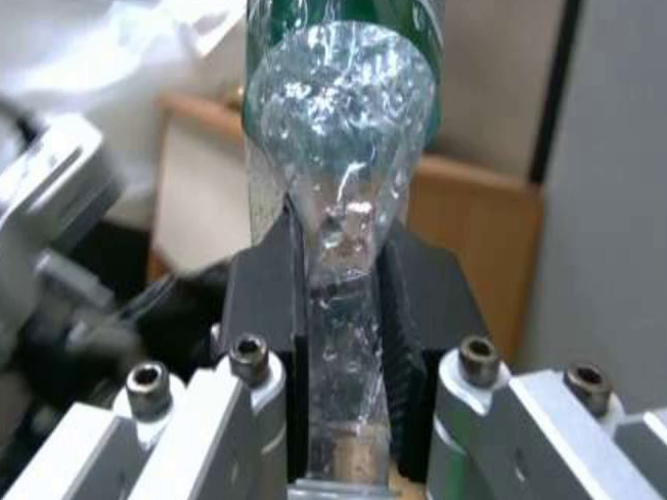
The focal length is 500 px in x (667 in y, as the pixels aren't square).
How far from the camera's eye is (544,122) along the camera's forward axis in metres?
0.581

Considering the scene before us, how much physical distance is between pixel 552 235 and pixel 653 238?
10.3cm

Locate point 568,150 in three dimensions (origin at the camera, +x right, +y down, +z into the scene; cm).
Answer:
(25.8, -8.2, 56.6)

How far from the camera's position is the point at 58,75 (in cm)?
61.4

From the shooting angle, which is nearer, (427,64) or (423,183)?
(427,64)

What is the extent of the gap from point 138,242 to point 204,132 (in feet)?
0.702

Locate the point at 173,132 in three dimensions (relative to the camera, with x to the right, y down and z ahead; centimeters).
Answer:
(-22.2, -12.2, 67.4)

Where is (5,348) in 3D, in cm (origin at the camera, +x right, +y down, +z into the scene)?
(-14.0, 3.1, 20.2)

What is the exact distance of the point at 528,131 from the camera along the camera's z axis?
61.2 cm

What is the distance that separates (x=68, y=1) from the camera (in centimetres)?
61.9

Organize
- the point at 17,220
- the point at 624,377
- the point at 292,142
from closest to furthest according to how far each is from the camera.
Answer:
1. the point at 292,142
2. the point at 17,220
3. the point at 624,377

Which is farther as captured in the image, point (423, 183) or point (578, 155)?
point (578, 155)

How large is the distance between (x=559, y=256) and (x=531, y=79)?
164 mm

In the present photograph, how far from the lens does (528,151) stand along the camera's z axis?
1.999 feet

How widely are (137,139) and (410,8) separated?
60.5cm

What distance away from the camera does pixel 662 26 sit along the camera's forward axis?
1.601ft

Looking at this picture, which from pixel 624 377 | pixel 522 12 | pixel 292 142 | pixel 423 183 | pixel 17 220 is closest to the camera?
pixel 292 142

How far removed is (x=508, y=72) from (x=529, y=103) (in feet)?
0.148

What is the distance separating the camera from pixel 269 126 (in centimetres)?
12.9

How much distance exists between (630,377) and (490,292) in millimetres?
155

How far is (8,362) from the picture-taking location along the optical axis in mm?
204

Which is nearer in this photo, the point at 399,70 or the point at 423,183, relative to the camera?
the point at 399,70

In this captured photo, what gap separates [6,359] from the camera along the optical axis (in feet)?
0.665
